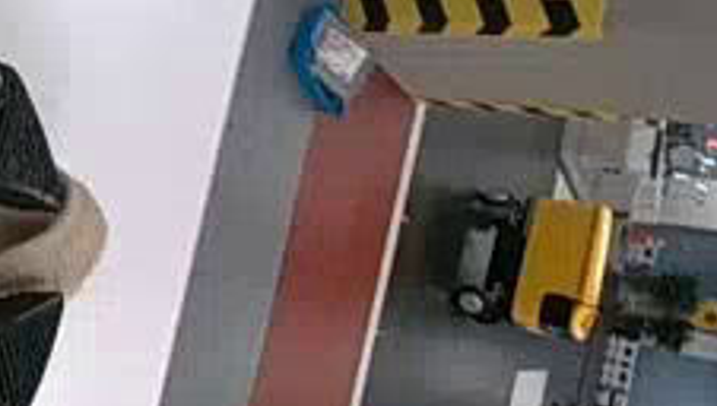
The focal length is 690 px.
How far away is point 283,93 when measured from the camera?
205.6 cm

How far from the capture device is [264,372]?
86.42 inches

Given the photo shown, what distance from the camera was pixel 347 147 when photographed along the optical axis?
2499 mm

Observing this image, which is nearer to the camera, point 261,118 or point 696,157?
point 261,118

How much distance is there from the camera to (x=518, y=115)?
4836 millimetres

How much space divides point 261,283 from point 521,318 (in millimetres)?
2183

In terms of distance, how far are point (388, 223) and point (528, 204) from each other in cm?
146.1

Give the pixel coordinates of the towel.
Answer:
(71,239)

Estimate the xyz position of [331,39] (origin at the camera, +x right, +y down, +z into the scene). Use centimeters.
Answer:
(-8.5, -48.1, 207.4)

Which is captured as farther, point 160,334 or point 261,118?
point 261,118

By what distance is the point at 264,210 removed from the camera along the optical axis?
6.722 feet

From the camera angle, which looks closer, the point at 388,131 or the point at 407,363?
the point at 388,131

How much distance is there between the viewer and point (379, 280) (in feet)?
9.761

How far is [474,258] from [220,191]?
8.716ft

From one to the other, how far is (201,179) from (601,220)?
146.22 inches

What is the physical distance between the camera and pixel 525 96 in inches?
104.20

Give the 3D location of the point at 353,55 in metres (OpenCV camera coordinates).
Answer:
(-0.020, -0.442, 2.116)

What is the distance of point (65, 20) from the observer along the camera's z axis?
33.6cm
